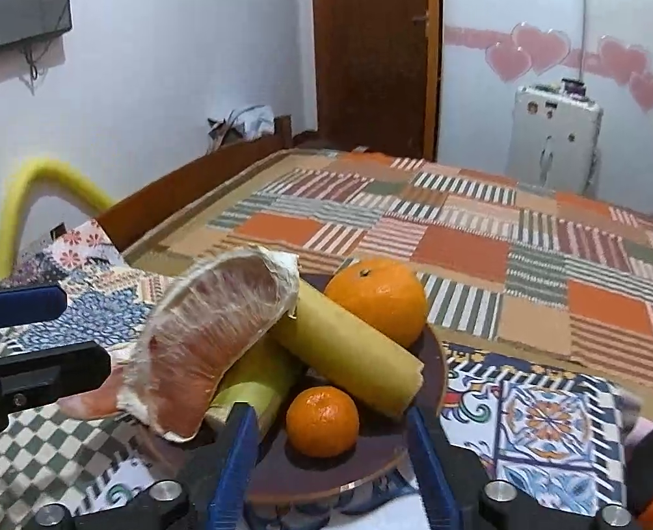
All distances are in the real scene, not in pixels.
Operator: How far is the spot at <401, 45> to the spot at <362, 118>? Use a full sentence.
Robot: In the real scene, the spot at <401, 45> and the spot at <362, 118> are separated by 23.4 inches, point to point.
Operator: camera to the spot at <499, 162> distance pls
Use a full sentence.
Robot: The estimated depth of the spot at <499, 162> from the camera is 73.5 inches.
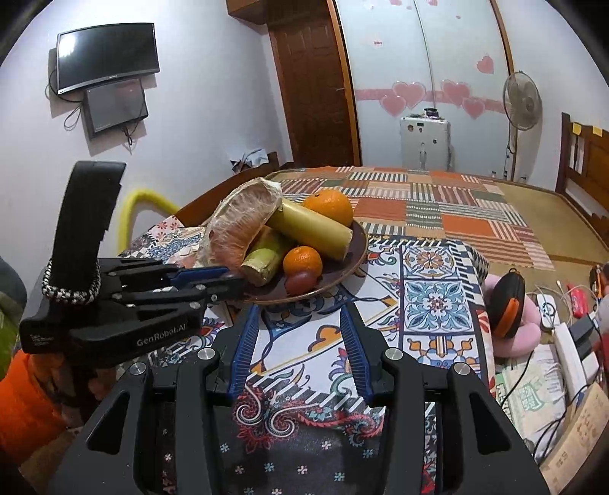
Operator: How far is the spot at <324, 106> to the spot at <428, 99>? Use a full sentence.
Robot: In the real scene, the spot at <324, 106> and the spot at <428, 99> are separated by 48.1 inches, point to point.
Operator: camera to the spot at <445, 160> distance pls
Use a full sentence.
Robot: The estimated depth of the spot at <445, 160> from the camera is 51.6 inches.
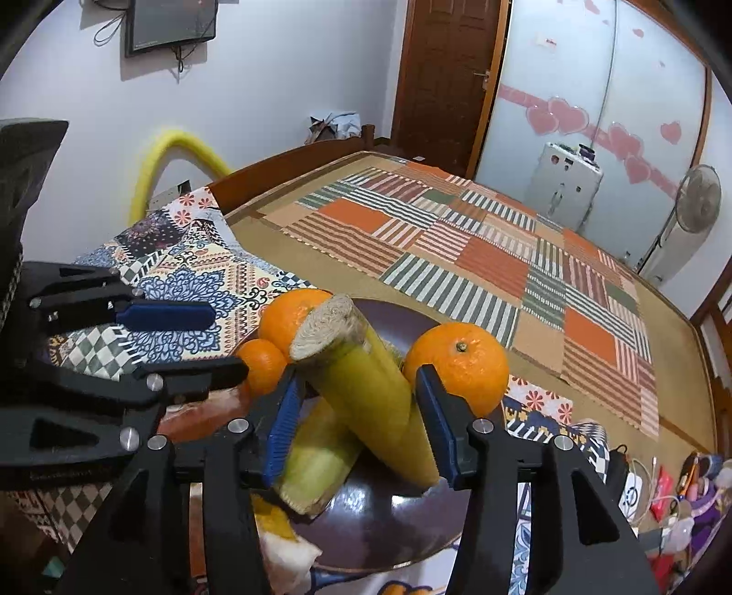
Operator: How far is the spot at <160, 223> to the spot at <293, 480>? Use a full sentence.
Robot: In the real scene, the spot at <160, 223> and the spot at <293, 480> are separated by 24.6 inches, point to point.
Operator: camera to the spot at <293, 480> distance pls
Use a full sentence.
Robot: The estimated depth of the spot at <293, 480> from the camera is 4.5 inches.
